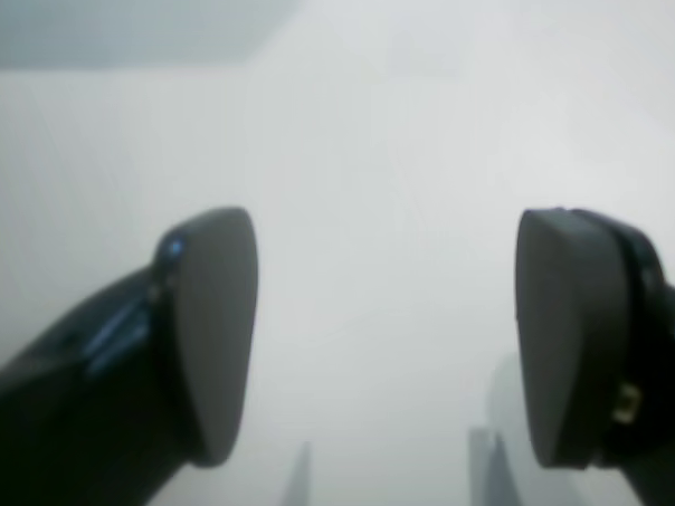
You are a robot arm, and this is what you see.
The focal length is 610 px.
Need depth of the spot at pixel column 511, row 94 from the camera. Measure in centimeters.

~21.9 centimeters

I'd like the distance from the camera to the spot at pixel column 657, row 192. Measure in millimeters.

~191 millimeters

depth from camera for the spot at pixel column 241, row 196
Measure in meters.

~0.246 meters

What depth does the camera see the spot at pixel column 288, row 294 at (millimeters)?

~227 millimeters

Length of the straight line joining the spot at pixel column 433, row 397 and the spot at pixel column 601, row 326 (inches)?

~4.9 inches

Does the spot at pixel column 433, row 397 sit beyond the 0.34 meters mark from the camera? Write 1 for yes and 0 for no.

0

